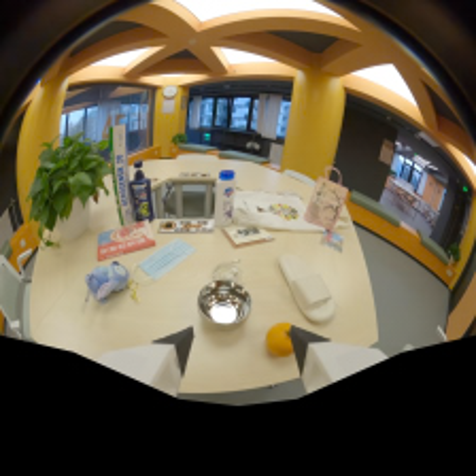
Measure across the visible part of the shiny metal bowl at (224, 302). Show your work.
True size ~ 11.0 cm
Opposite edges: (198, 301), (249, 301)
Size in pixels = 249 - 198 = 51 px
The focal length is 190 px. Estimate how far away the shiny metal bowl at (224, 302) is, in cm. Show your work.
Depth = focal length * true size / size in pixels = 190 * 11.0 / 51 = 41.0 cm
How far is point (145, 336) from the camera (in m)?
0.33
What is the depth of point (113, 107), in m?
2.52
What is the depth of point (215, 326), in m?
0.34
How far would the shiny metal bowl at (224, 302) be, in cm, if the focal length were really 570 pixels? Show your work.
Depth = focal length * true size / size in pixels = 570 * 11.0 / 51 = 122.9 cm
